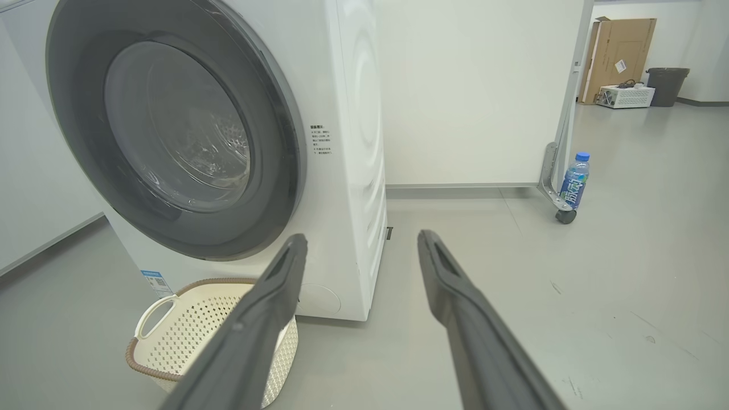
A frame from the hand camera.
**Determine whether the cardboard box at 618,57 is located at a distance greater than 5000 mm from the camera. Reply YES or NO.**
NO

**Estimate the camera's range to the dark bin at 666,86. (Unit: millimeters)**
Its depth is about 2142 mm.

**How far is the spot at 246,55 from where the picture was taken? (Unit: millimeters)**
357 mm from the camera.

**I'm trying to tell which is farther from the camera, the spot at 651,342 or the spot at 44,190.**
The spot at 44,190, I'd say.

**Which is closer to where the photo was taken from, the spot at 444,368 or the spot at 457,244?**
The spot at 444,368 is the nearer one.

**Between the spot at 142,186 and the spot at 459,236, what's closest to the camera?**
Closer: the spot at 142,186

